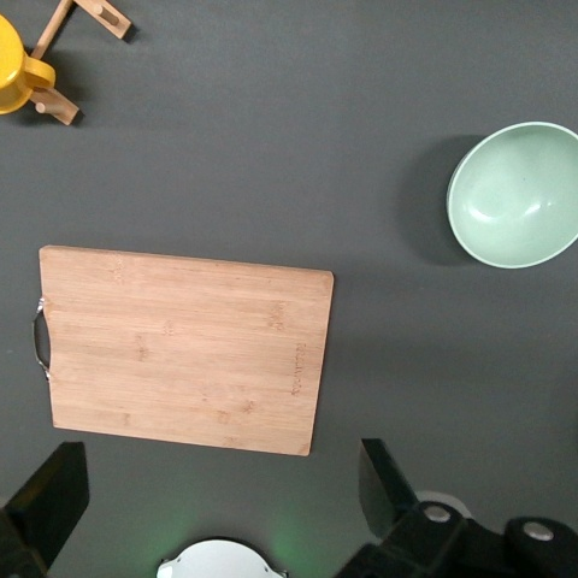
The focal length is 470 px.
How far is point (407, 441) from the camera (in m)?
0.580
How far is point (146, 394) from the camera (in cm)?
57.2
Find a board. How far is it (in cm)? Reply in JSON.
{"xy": [183, 349], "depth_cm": 54.8}
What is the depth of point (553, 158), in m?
0.439
